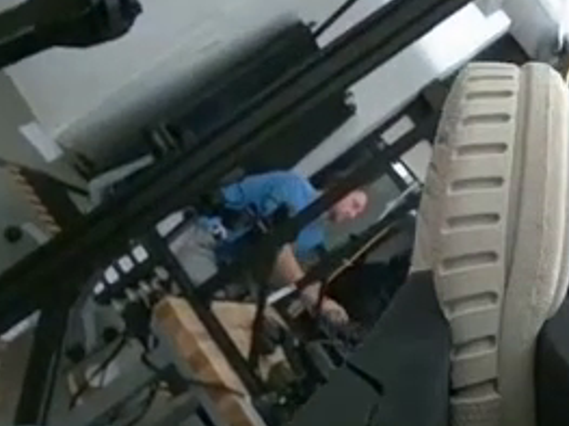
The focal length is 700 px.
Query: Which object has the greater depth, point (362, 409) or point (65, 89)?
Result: point (65, 89)
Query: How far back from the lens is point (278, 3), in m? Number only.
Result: 3.61
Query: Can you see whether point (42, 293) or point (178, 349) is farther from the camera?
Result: point (178, 349)
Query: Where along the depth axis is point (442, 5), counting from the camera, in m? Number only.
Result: 0.62
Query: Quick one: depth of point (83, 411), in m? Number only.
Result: 1.80
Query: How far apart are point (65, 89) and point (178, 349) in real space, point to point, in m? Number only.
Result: 2.30
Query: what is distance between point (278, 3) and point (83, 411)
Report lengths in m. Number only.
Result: 2.40
